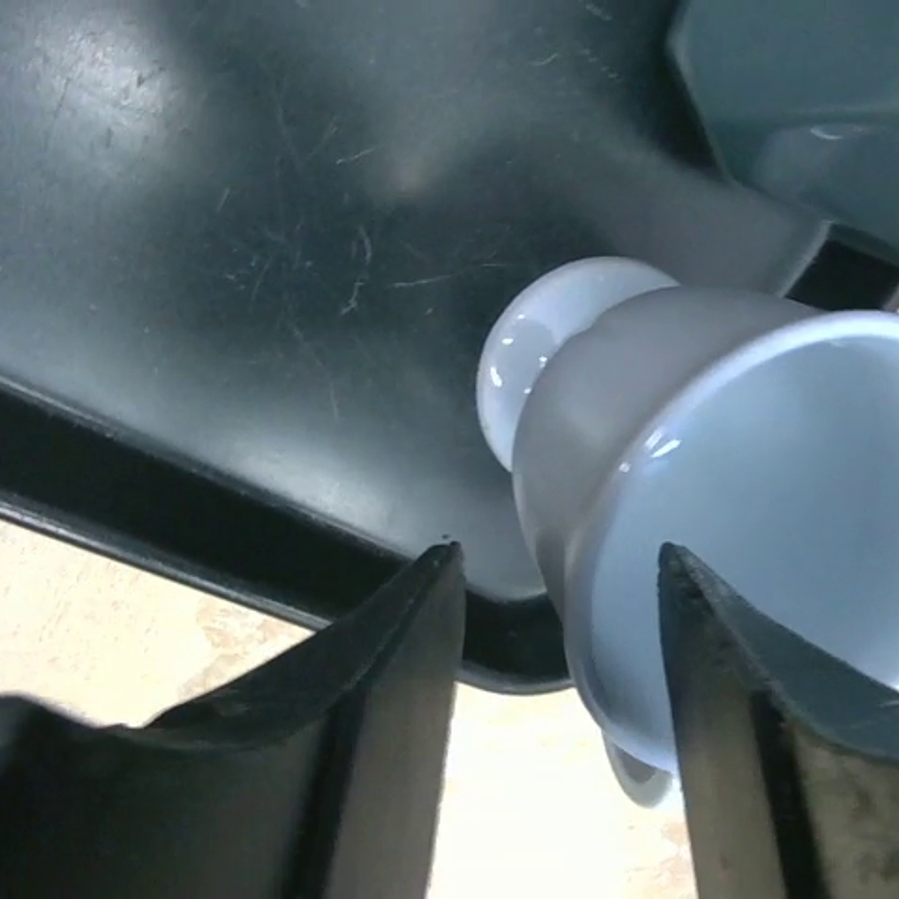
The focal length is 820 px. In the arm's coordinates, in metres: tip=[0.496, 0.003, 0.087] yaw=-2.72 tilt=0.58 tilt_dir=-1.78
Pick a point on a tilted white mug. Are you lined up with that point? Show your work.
Tilted white mug: at (776, 497)
Going straight down, the gripper lands at: (553, 604)
Offset right in the picture: about 0.057 m
Offset up in the picture: about 0.007 m
Picture right, in the arm's axes = (cos(yaw), sin(yaw)) = (cos(-2.72), sin(-2.72)) = (-0.912, -0.409)
Picture up, in the arm's axes = (-sin(yaw), cos(yaw)) = (0.409, -0.912)
Move = offset right * picture right + offset up * picture up = 0.057 * (-0.912, -0.409) + 0.007 * (0.409, -0.912) = (-0.049, -0.030) m
Goal = tip + move = (0.496, 0.003) + (-0.049, -0.030) = (0.447, -0.027) m
Distance to move = sqrt((-0.049)^2 + (-0.030)^2) = 0.057 m
Lined up (within 0.02 m)? 0.057 >= 0.02, so no
